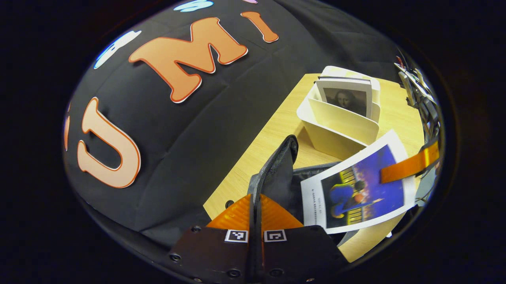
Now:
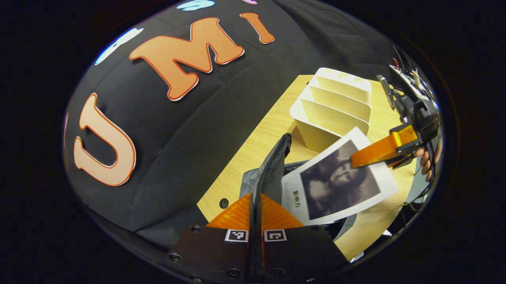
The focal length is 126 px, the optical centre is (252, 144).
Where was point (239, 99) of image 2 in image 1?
[245, 100]
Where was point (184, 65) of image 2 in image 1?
[186, 66]
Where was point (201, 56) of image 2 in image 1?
[203, 56]
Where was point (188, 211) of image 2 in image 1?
[194, 212]
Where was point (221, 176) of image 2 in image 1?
[228, 177]
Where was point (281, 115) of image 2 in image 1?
[288, 116]
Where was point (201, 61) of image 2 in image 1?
[203, 62]
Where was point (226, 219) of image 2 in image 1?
on the gripper
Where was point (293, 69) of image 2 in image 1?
[299, 67]
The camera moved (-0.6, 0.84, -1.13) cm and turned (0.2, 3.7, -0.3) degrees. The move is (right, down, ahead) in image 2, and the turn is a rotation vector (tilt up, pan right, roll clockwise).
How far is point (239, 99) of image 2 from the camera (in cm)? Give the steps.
Match in image 1: (245, 100)
Lens distortion: too large to triangulate
Estimated depth ≈ 50.7 cm
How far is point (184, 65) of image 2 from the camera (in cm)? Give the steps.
Match in image 1: (186, 66)
Lens distortion: too large to triangulate
Estimated depth ≈ 26.7 cm
